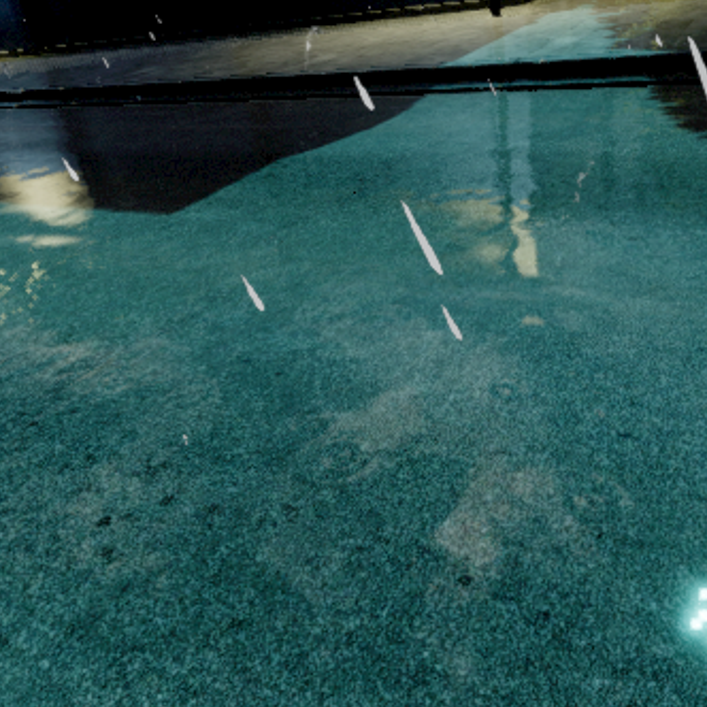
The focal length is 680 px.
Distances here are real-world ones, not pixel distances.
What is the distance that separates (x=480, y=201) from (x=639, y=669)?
3.87m

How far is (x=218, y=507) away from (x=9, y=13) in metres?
30.4

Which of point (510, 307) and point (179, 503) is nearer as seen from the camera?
point (179, 503)

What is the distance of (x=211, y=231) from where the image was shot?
18.5 ft

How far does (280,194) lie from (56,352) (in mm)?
2673

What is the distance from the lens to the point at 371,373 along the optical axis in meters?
3.43

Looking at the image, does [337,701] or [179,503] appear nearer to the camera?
[337,701]

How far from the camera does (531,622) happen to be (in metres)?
2.13

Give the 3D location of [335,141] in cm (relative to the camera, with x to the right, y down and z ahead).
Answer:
(-19, -244, 756)

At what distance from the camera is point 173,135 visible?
9276 mm

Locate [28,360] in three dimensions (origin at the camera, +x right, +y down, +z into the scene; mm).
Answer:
(-1905, 17, 4191)

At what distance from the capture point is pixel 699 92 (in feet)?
22.6

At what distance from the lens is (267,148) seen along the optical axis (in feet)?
25.6

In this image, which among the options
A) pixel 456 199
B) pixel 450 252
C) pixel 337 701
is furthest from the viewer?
pixel 456 199

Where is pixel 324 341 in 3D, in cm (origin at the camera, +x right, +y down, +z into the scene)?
(-14, -8, 378)

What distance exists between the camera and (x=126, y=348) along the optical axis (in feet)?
13.5

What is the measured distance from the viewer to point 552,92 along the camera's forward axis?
797cm

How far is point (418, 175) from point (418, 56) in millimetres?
5406

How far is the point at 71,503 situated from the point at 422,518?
4.90 feet

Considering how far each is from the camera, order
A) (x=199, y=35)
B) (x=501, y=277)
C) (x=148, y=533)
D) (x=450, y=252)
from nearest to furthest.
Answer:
1. (x=148, y=533)
2. (x=501, y=277)
3. (x=450, y=252)
4. (x=199, y=35)

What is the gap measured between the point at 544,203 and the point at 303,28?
56.5 feet

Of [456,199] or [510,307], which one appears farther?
[456,199]

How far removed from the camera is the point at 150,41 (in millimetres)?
23415
